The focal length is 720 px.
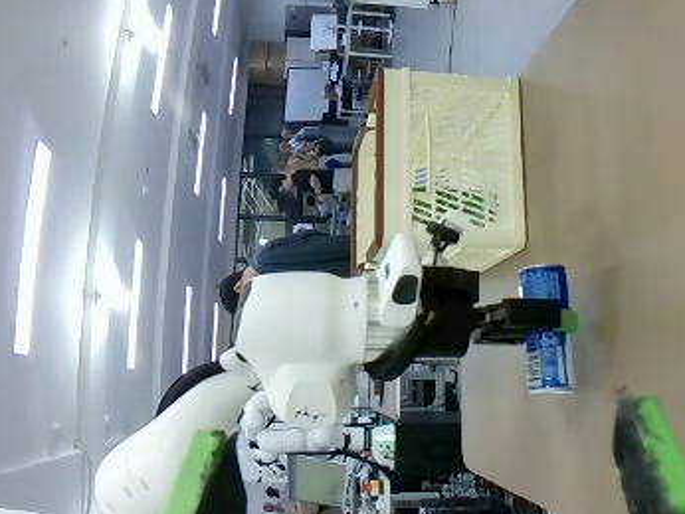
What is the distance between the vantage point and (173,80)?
4.737 meters

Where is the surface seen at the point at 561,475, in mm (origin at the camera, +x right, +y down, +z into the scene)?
(252, 261, 782)

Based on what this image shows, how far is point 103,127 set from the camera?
390.6cm

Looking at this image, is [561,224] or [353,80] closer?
[561,224]

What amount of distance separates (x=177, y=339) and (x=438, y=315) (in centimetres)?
436.4

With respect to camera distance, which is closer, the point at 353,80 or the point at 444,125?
the point at 444,125

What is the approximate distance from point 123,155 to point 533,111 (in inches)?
142.52

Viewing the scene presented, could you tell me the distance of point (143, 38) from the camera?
424.1 centimetres

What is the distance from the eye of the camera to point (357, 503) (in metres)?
3.119

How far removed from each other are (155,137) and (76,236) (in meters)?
1.253

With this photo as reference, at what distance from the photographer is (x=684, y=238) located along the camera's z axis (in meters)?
0.537

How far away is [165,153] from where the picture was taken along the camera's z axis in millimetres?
4777

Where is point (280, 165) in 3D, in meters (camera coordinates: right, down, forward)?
(-0.448, -0.646, 4.987)

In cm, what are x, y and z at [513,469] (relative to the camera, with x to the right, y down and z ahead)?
(23.7, 30.5, 96.0)

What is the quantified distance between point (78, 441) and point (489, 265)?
10.453 feet

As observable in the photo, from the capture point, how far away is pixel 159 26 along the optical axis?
175.71 inches

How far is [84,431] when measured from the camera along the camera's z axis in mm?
3688

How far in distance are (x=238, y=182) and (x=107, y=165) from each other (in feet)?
4.097

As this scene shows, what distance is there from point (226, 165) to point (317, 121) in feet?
2.395

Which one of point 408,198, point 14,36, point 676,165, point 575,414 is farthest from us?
point 14,36

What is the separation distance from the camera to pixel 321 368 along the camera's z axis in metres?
0.674

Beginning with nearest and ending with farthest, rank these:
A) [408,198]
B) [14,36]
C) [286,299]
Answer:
[286,299] < [408,198] < [14,36]

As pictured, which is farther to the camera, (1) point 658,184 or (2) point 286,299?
(2) point 286,299
